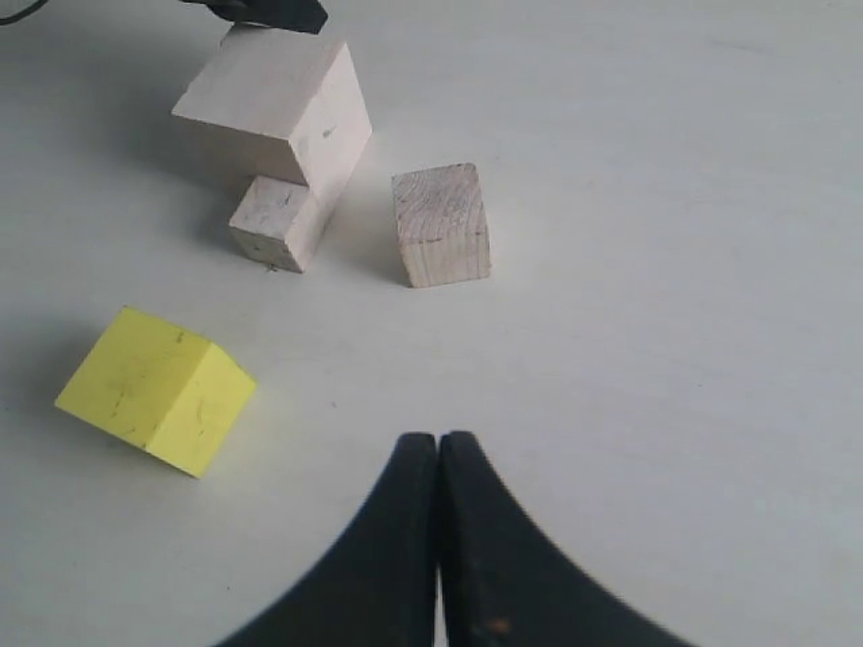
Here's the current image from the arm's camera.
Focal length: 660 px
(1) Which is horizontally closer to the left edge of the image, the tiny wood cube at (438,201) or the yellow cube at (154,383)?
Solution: the yellow cube
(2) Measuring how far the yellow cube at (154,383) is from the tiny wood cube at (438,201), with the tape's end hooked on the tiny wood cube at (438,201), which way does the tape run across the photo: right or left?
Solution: left
